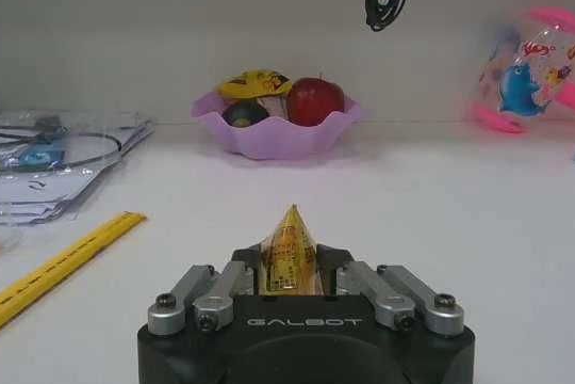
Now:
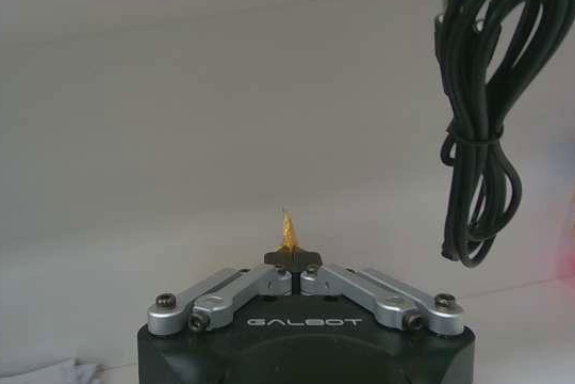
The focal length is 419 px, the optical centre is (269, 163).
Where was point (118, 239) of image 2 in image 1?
[175, 34]
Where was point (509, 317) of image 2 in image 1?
[420, 131]
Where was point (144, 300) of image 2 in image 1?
[185, 81]
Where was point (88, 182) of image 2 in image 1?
out of view
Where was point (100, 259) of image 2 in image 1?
[161, 47]
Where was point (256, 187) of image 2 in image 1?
[271, 15]
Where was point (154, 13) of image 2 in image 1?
out of view
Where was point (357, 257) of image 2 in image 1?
[330, 79]
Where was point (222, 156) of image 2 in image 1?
out of view
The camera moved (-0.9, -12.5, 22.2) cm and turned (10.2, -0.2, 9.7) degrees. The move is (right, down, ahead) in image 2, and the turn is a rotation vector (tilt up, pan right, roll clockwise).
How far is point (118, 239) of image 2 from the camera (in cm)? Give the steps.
In image 1: (175, 34)
Lens distortion: small
With the camera's turn undone = (175, 34) rotated by (-10.2, 0.2, -9.7) degrees = (166, 129)
Disparity in y = 129 - 239 = -110 px
Pixels from centre = 129 - 163 = -34 px
Depth = (focal length × move down - pixels from centre × move ahead) / disparity = (419 × (-12.5) - (-34) × 22.2) / (-110) = (-5237.5 - (-754.8)) / (-110) = -4482.7 / (-110) = 40.8 cm
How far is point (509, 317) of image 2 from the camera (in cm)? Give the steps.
In image 1: (420, 131)
Lens distortion: small
With the camera's turn undone = (420, 131) rotated by (-10.2, 0.2, -9.7) degrees = (420, 180)
Disparity in y = 180 - 317 = -137 px
Pixels from centre = 180 - 163 = 17 px
Depth = (focal length × move down - pixels from centre × move ahead) / disparity = (419 × (-12.5) - 17 × 22.2) / (-137) = (-5237.5 - 377.4) / (-137) = -5614.9 / (-137) = 41.0 cm
